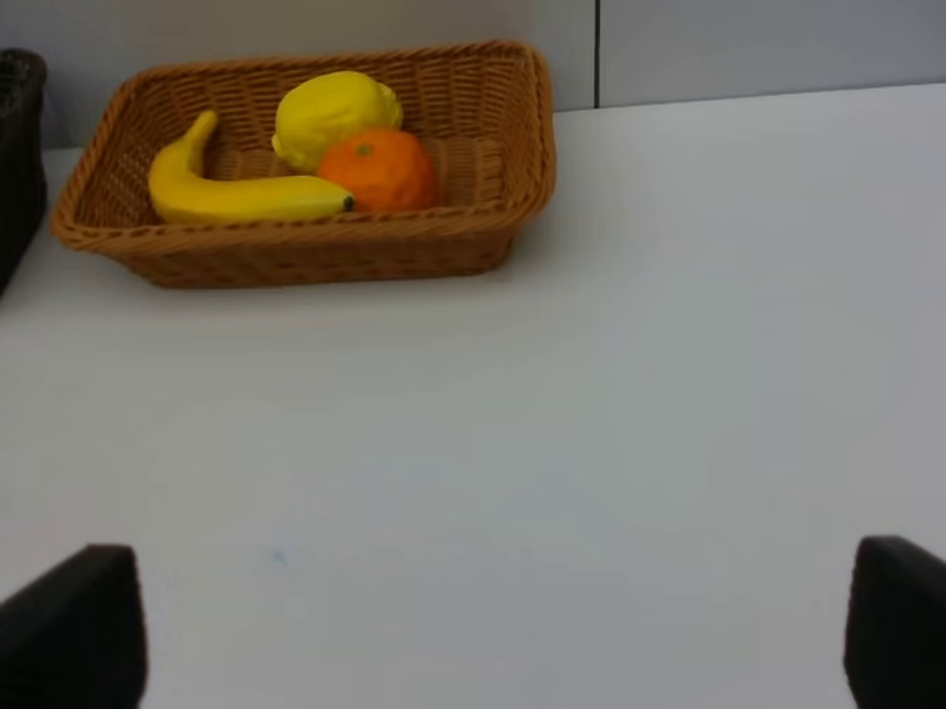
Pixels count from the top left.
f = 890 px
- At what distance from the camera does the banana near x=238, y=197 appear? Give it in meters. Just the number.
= 0.540
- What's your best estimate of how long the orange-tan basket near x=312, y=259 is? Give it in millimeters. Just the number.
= 299
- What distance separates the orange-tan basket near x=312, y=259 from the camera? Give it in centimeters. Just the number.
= 53.7
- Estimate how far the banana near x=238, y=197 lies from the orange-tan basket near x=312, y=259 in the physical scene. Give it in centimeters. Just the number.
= 5.9
